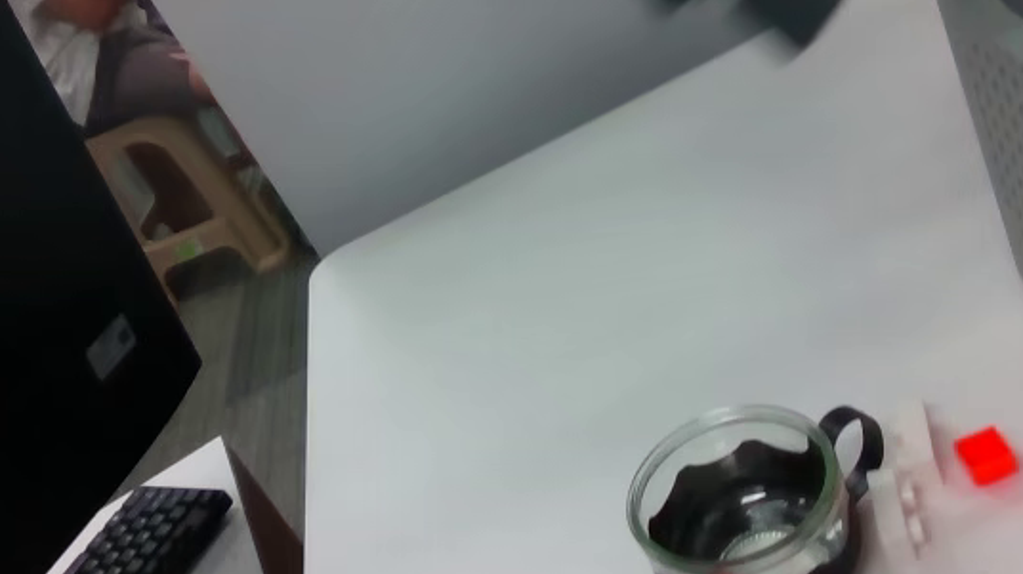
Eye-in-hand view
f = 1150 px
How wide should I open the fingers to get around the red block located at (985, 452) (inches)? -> 0.6 inches
